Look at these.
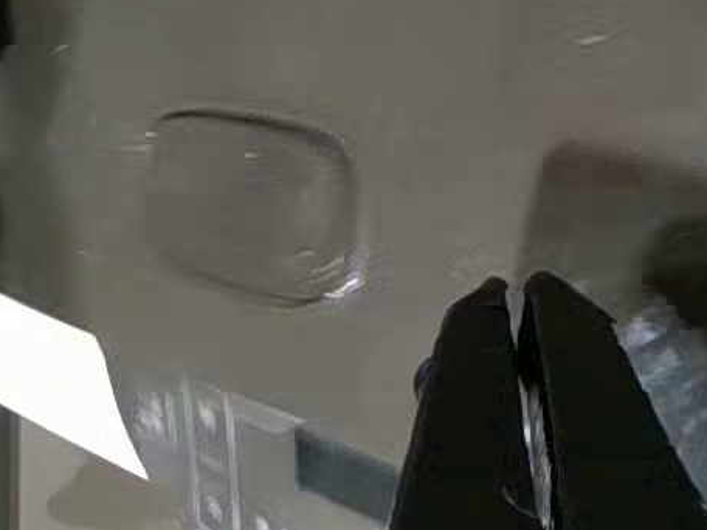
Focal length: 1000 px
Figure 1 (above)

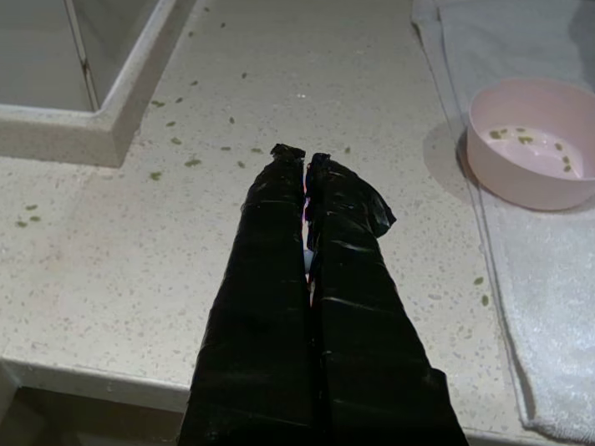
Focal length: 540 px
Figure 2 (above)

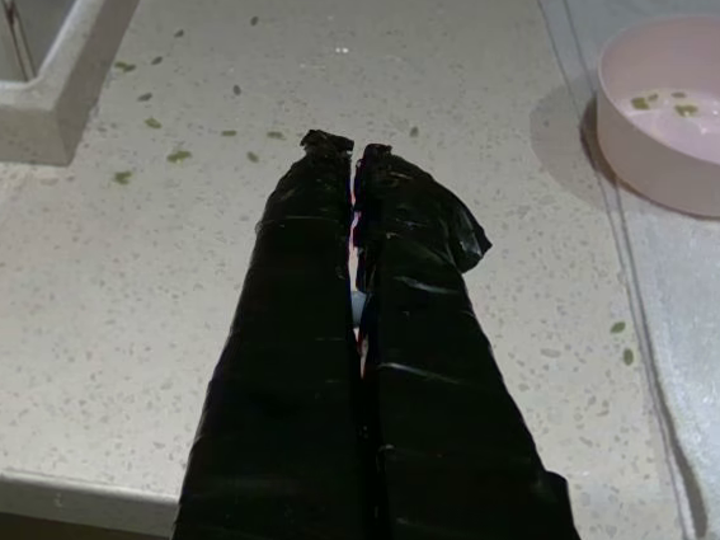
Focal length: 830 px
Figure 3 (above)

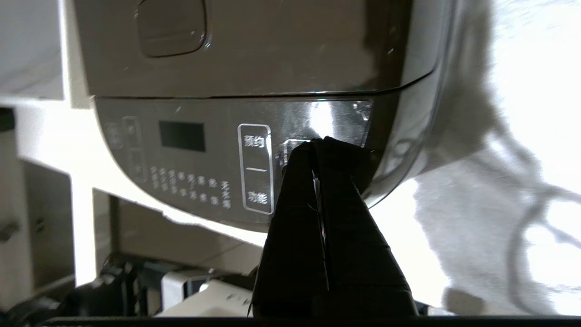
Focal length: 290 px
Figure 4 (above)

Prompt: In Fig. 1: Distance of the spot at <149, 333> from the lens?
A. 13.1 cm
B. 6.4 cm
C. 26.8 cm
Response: C

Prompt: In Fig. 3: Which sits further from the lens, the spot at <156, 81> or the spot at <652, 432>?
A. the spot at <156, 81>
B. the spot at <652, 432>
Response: A

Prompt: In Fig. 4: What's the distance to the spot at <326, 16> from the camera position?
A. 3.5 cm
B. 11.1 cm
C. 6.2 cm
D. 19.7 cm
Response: B

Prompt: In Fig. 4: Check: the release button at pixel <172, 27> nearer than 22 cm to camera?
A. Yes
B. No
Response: A

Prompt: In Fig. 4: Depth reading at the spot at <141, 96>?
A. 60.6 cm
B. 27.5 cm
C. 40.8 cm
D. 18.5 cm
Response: D

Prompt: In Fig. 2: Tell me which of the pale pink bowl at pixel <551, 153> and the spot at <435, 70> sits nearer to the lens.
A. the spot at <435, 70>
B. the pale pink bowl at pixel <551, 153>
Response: B

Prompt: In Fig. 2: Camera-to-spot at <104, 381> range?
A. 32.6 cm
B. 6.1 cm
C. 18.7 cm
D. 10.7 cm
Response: A

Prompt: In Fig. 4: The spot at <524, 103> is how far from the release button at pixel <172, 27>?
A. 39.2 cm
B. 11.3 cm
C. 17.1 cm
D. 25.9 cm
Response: D

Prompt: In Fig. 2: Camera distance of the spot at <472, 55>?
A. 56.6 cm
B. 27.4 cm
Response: A

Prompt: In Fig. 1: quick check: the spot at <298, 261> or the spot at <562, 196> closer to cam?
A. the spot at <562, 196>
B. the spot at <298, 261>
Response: A

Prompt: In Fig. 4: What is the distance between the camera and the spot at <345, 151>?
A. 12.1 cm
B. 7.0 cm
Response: A

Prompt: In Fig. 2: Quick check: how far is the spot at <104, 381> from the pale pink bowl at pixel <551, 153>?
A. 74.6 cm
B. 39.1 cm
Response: B

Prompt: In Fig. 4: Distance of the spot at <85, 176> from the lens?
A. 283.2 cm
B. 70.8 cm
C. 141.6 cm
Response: B

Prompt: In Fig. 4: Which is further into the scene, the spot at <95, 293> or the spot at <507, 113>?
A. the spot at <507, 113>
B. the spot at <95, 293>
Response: B

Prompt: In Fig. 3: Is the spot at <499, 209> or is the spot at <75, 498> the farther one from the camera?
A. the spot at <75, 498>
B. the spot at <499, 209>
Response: B

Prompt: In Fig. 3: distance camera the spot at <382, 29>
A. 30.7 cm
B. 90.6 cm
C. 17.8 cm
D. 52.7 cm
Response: D

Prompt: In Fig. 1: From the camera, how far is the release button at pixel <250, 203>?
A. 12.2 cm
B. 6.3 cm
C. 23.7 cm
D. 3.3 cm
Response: C

